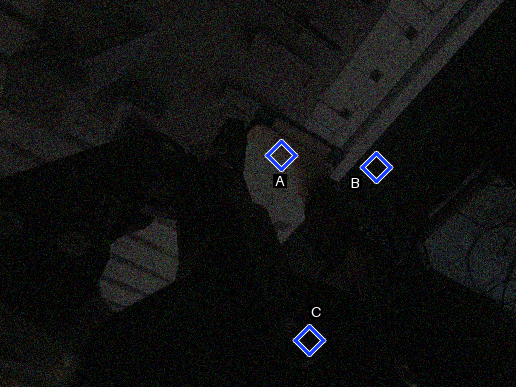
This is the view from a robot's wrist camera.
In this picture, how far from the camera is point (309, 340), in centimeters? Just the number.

6.5

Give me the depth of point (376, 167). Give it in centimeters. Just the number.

126.9

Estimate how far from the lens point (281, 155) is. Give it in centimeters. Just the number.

14.9

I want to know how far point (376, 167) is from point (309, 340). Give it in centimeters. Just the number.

128.9

